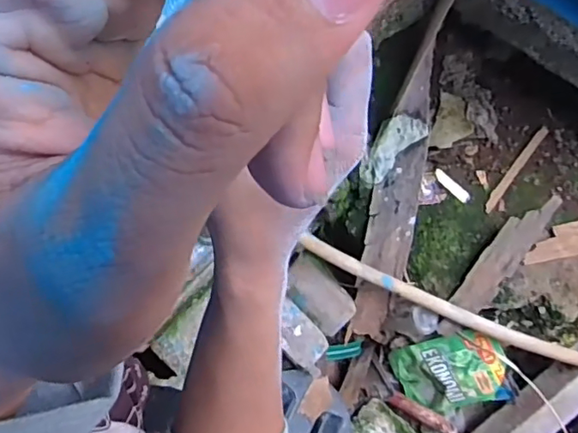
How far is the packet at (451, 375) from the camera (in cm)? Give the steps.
Opposite edges: (397, 382), (506, 359)
True size: about 15.3 cm
Apparent size = sqrt((506 - 397)^2 + (382 - 359)^2) = 111 px
Focal length: about 530 px
Depth = focal length * true size / apparent size = 530 * 15.3 / 111 = 73.1 cm
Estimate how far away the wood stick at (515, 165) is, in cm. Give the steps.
Opposite edges: (545, 126), (485, 212)
True size: about 14.4 cm
Apparent size = sqrt((545 - 485)^2 + (212 - 126)^2) = 105 px
Depth = focal length * true size / apparent size = 530 * 14.4 / 105 = 72.7 cm
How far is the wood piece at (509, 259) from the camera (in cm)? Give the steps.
Opposite edges: (553, 195), (464, 307)
True size: about 18.7 cm
Apparent size = sqrt((553 - 464)^2 + (307 - 195)^2) = 143 px
Depth = focal length * true size / apparent size = 530 * 18.7 / 143 = 69.3 cm
